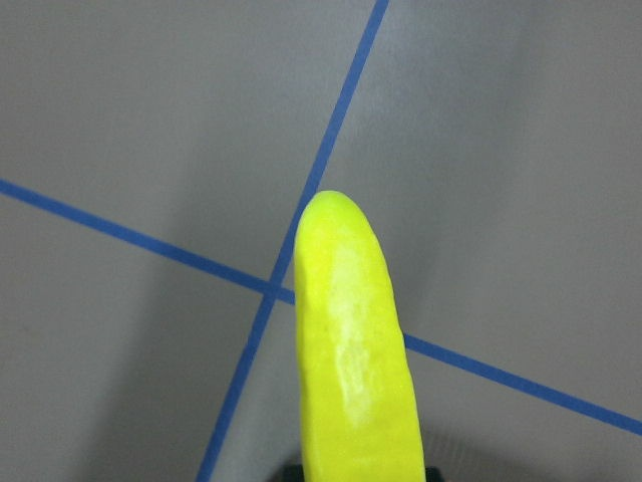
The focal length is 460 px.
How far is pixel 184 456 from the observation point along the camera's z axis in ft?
1.119

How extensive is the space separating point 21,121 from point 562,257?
44.0 cm

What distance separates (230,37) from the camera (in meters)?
0.375

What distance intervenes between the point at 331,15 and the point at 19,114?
26.2 cm

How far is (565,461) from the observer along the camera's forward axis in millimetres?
350

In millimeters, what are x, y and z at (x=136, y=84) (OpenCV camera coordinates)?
(-147, -123, 369)

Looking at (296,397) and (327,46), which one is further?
(327,46)

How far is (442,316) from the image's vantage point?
1.174ft

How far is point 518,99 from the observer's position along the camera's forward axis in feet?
1.238

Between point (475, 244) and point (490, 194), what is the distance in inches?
1.66

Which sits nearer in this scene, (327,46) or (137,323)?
(137,323)

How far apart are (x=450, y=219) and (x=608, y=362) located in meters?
0.164

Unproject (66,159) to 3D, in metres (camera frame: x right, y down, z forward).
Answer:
(-0.199, -0.063, 0.361)

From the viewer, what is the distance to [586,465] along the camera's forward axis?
1.148ft

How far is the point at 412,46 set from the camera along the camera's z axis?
37.9 centimetres

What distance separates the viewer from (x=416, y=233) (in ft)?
1.194

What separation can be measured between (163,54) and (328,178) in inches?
6.57

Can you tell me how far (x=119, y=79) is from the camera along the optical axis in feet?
1.211

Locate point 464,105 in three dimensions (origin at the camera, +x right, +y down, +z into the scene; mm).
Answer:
(117, -108, 376)

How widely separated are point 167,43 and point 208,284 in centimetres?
19.7

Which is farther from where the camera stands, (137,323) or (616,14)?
(616,14)
